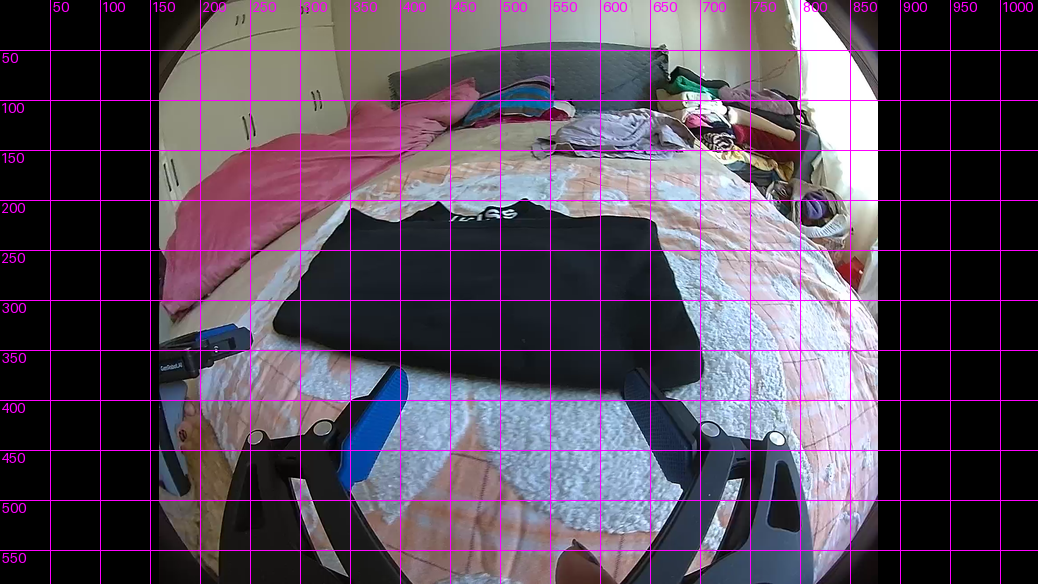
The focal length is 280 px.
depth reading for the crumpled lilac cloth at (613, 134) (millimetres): 655
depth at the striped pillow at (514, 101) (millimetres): 1363
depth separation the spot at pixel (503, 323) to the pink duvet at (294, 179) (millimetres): 354
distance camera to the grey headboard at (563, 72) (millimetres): 1421
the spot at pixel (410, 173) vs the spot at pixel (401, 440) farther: spot at pixel (410, 173)
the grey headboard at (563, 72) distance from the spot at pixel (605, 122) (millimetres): 1278
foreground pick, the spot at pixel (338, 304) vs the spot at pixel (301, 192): spot at pixel (338, 304)
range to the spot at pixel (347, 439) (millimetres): 61
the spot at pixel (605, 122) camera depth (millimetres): 664
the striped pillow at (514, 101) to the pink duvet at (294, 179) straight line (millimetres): 1322
